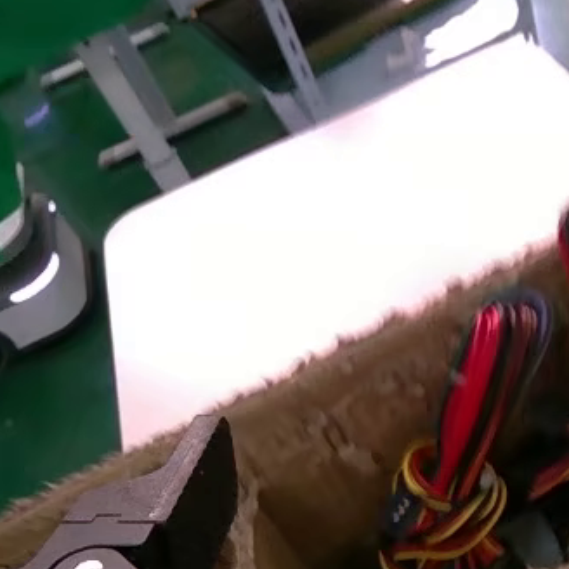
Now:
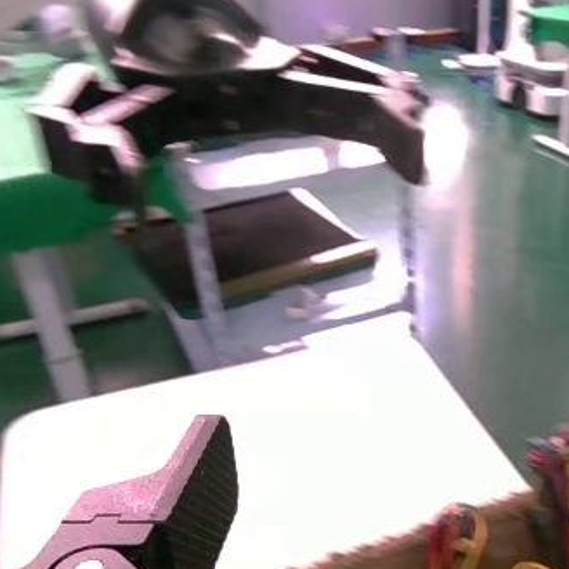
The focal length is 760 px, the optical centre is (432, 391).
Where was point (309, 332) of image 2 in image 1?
[416, 79]
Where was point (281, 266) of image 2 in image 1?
[372, 10]
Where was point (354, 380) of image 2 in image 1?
[469, 108]
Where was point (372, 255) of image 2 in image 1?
out of view
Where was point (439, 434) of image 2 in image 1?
out of view
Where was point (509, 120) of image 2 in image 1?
out of view
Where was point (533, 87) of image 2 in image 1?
out of view
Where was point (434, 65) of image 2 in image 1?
out of view
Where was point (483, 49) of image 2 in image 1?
out of view
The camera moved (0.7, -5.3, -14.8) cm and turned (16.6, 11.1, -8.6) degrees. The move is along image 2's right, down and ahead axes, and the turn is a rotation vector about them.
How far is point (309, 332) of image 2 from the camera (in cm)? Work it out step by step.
Match in image 1: (416, 79)
Lens distortion: small
With the camera's turn undone = (416, 79) rotated by (-16.6, -11.1, 8.6) degrees = (301, 302)
Shift in y = 302 - 332 = -30 px
Pixels from centre = 302 - 391 = -89 px
Depth = (focal length * move down - pixels from centre * move ahead) / shift = (760 * (-5.3) - (-89) * (-14.8)) / (-30) = (-4028 - 1317.2) / (-30) = -5345.2 / (-30) = 178.2 cm
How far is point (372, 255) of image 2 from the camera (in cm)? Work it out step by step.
Match in image 1: out of view, so can't triangulate
Depth by eye ≈ 195.3 cm
